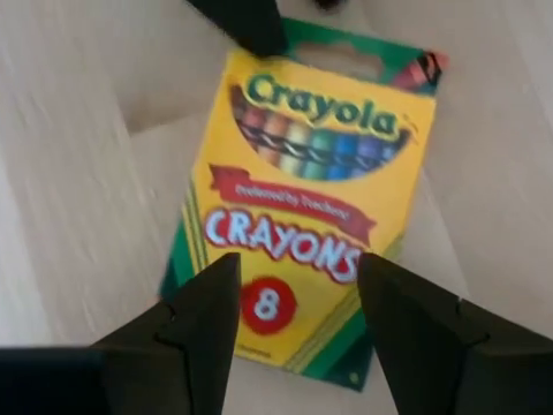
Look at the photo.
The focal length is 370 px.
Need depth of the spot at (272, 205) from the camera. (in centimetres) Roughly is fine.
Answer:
13
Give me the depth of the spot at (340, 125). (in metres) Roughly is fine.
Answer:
0.13
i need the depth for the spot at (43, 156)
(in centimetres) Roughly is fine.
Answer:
13
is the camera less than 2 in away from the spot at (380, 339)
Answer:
No
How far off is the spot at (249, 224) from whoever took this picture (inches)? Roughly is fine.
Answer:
5
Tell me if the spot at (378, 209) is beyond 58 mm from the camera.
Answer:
Yes
